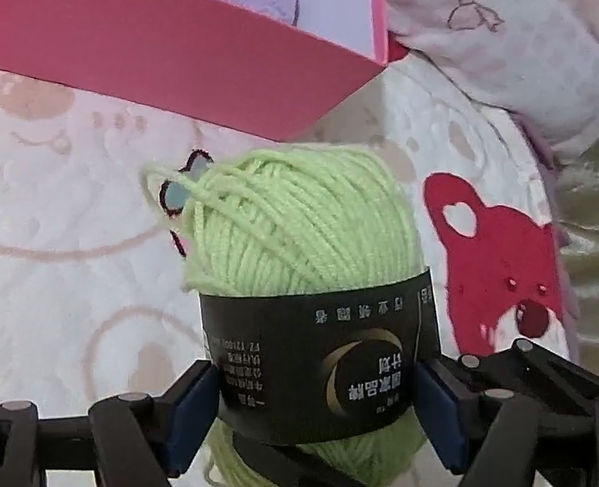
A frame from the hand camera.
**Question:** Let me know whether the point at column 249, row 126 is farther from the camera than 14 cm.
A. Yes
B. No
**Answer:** A

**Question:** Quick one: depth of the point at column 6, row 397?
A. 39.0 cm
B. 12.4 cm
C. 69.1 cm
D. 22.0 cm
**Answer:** D

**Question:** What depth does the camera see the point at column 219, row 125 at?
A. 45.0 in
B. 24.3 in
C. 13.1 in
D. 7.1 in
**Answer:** C

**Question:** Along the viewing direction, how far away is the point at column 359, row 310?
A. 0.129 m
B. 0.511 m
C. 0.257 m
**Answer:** A

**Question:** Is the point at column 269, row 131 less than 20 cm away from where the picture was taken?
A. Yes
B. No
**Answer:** B

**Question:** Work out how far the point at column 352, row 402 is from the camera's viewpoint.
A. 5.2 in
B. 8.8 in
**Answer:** A

